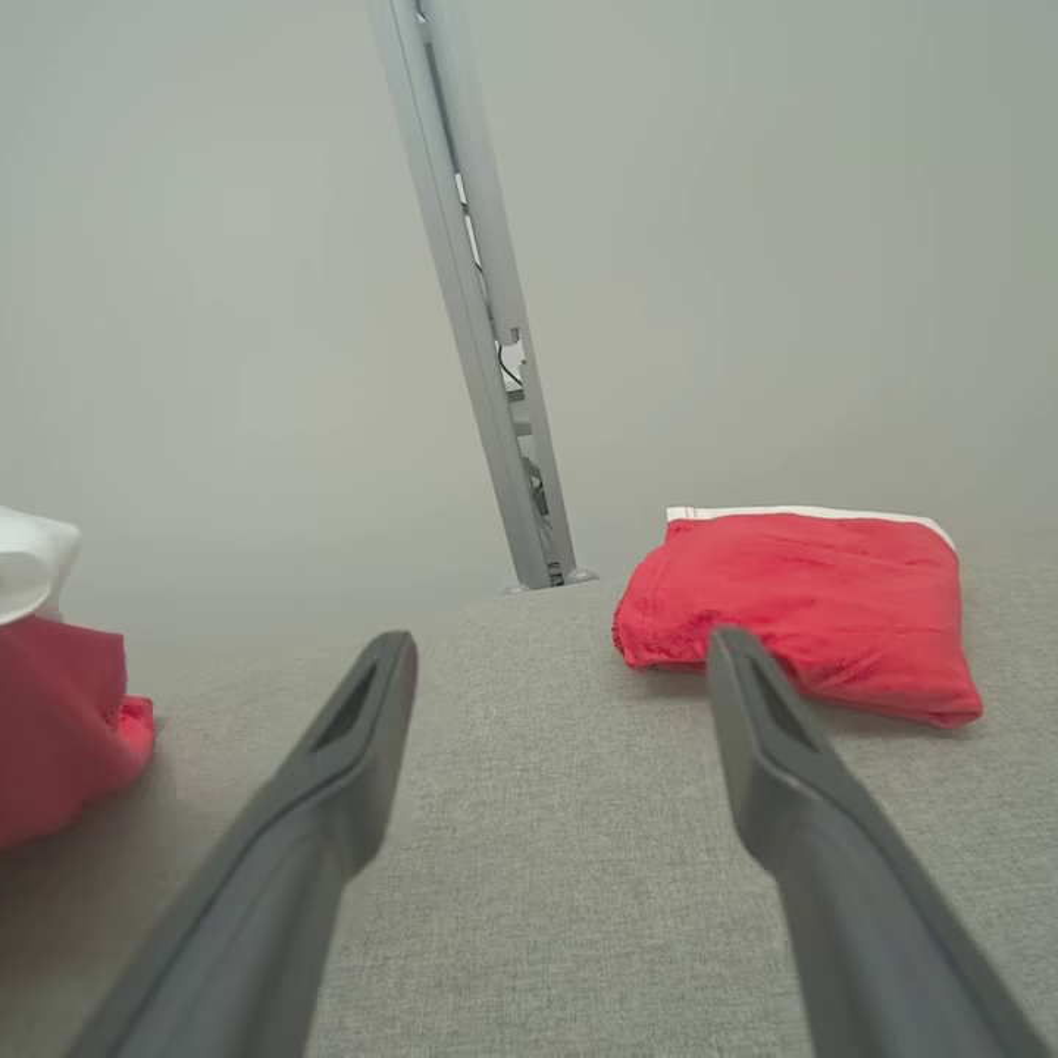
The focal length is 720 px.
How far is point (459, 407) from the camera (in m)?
0.72
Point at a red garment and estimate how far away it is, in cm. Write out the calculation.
Pixel: (836, 585)
Edges: (638, 568), (959, 630)
Span in the image = √((959 − 638)² + (630 − 568)²) = 327 px
Physical span ≈ 14.4 cm
Depth = focal length × physical span ÷ span in the image = 720 × 14.4 ÷ 327 = 31.7 cm
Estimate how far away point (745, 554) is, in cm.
34.3
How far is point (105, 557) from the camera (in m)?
0.80
